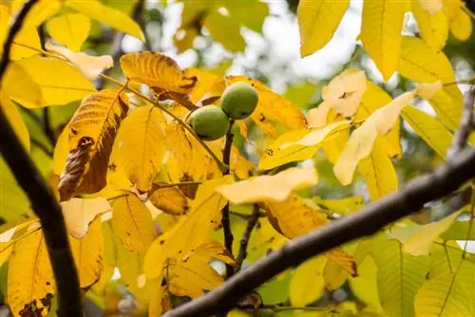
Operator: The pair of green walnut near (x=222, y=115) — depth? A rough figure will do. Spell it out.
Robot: One hundred thirty-five centimetres
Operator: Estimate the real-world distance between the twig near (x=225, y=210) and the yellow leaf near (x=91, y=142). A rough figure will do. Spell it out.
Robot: Seventeen centimetres
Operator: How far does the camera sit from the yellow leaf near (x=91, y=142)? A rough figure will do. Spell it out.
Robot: One hundred thirty-one centimetres
